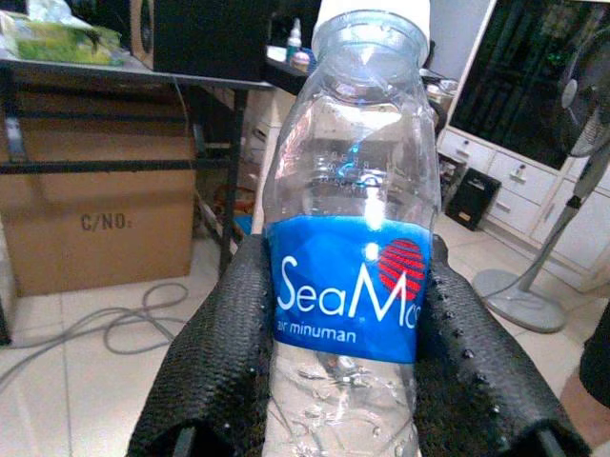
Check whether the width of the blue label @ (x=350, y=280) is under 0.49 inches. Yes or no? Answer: No.
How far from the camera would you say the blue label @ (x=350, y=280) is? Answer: Approx. 67 millimetres.
